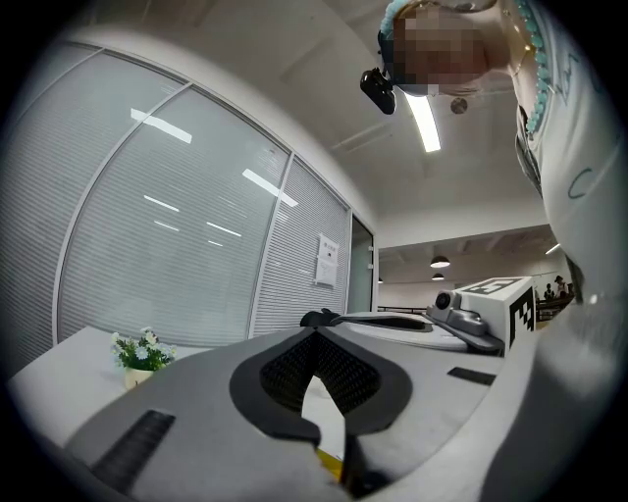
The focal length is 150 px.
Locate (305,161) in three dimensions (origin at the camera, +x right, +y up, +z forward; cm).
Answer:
(-9.5, 96.1, 141.3)

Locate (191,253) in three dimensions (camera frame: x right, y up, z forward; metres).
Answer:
(-0.655, -0.006, 0.659)

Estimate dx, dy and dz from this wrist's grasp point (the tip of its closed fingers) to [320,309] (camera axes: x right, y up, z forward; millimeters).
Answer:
(46, -487, 1238)

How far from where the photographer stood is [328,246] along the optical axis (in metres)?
1.53

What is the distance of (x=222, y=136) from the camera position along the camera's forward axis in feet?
2.64

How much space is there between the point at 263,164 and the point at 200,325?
1.21 m

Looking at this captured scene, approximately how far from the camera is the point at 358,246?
275.9cm

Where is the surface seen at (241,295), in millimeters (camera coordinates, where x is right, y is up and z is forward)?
(-447, -266, 838)

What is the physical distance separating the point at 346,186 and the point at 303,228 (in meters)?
1.23

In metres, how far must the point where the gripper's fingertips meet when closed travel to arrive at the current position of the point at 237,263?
0.88

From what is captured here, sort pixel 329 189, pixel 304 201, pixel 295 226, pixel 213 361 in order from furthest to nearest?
pixel 329 189 → pixel 304 201 → pixel 295 226 → pixel 213 361

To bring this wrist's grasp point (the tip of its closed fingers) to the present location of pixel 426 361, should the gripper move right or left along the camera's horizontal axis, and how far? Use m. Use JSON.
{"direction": "right", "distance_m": 0.042}

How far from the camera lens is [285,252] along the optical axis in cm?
113.3

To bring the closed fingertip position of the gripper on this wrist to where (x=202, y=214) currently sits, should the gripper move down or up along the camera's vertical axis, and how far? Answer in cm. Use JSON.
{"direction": "up", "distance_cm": 27.2}

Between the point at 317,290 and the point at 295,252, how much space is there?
424 mm

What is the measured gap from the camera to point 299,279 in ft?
3.97

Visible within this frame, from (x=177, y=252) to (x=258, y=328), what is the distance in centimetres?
66.5

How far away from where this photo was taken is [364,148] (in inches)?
90.71

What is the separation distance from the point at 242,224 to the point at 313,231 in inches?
27.13

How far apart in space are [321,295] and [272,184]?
3.540 ft

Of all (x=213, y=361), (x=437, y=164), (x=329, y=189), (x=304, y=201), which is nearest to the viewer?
(x=213, y=361)

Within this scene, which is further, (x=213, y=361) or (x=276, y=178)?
(x=276, y=178)

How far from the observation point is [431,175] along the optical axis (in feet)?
7.72

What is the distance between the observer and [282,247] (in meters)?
1.12

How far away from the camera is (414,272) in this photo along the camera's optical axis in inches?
183.85

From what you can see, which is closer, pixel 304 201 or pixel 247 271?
pixel 247 271

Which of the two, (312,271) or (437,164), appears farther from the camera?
(437,164)
